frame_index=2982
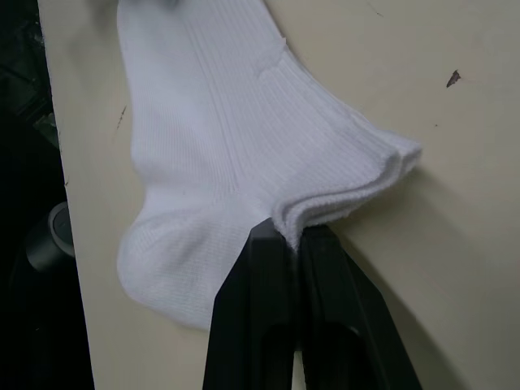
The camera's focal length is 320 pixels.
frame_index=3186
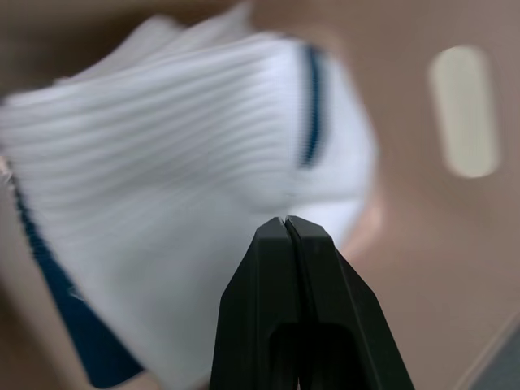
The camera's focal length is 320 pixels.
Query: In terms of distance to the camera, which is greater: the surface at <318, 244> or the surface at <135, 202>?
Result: The surface at <135, 202>
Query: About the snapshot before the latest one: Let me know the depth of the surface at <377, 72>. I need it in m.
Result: 0.113m
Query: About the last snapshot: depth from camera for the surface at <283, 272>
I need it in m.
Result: 0.066m
